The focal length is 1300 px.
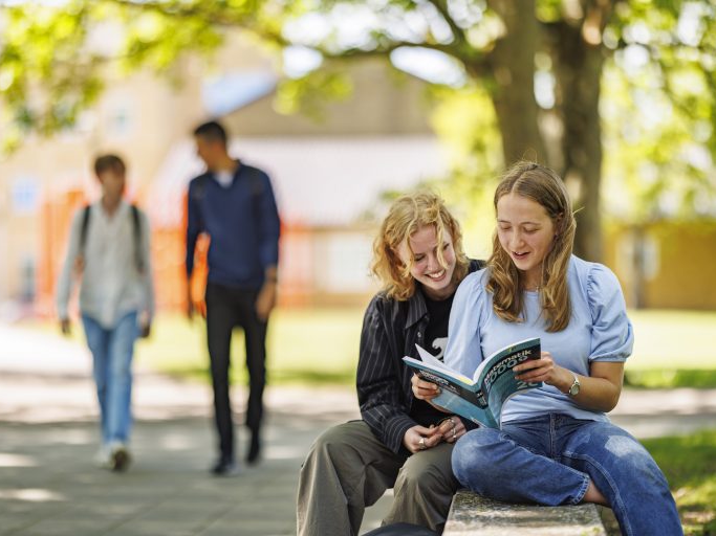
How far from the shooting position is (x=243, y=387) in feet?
51.2

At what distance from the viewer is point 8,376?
17945 mm

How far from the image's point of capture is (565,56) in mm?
15788

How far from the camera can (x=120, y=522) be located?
670 cm

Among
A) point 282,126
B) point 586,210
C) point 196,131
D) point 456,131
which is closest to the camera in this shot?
point 196,131

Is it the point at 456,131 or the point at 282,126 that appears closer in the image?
the point at 456,131

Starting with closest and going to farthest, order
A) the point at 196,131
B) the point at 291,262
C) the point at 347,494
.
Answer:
1. the point at 347,494
2. the point at 196,131
3. the point at 291,262

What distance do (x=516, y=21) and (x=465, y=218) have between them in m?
5.43

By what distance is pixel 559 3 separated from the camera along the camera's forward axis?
1711 cm

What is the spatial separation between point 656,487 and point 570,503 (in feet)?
0.90

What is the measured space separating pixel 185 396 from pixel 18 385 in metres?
2.80

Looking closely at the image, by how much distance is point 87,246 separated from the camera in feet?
30.0

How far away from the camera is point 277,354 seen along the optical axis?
22.0 metres

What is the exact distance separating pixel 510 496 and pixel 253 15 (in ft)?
42.6

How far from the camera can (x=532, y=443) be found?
441 cm

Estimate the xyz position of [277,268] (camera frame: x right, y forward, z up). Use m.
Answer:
(-0.54, 8.62, 0.00)

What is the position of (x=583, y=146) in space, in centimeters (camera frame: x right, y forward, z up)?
(272, 1571, 147)

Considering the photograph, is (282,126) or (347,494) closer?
(347,494)

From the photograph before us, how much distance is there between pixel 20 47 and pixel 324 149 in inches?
1356

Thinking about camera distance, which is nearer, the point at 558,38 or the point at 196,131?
the point at 196,131

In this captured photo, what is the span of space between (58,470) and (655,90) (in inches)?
446

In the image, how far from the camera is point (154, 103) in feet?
172

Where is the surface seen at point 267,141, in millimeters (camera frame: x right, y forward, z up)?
(-3561, 51274, 4989)
